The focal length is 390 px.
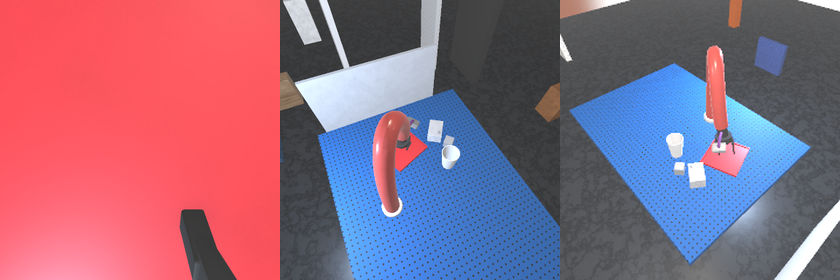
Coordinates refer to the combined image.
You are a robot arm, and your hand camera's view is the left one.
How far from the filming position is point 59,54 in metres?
0.130

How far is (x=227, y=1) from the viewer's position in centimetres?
11.8

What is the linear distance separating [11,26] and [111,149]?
5.3 centimetres

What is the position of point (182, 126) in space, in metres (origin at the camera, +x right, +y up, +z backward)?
(0.014, 0.004, -0.132)

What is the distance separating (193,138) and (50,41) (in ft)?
0.188

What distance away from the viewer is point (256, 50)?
12.1 cm

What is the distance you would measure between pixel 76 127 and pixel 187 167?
41 mm

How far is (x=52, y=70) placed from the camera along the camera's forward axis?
0.433 feet

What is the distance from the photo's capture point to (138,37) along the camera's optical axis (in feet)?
0.410

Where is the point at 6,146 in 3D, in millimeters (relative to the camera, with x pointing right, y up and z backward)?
(-50, -2, -143)

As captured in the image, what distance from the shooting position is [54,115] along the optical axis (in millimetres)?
137

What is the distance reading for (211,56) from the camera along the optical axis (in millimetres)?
124

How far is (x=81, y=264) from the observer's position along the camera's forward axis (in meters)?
0.154
